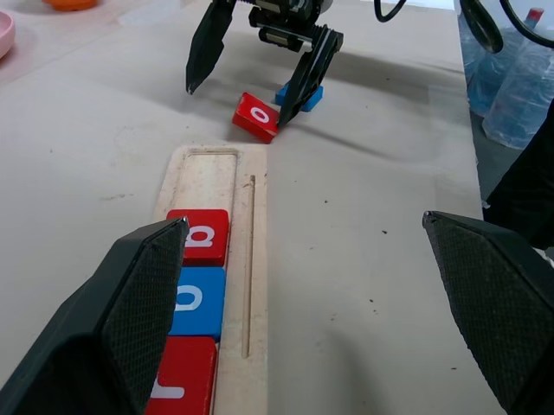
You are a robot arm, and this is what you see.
Prompt: For this photo, is the point at (245, 124) or the point at (500, 263) closer to the camera?
Response: point at (500, 263)

Prompt: Say whether the point at (204, 41) is located less than 10 centimeters from the camera that shot this. Answer yes or no.
Response: no

Prompt: Camera distance of the point at (222, 334) (cm)?
Response: 13.8

Prompt: Range to the point at (462, 259) (cm)?
Response: 8.3

Prompt: The point at (512, 246) vs the point at (58, 65), which is nearer the lens?
Response: point at (512, 246)

Prompt: The point at (462, 259) from the point at (500, 263), distance (cm)?
Response: 1.4

Prompt: Q: distance between the point at (512, 246) and the point at (58, 65) (cm)?
Response: 38.3

Prompt: how far is the point at (204, 41) from the point at (222, 334) in real life
(in cm)
Response: 21.1

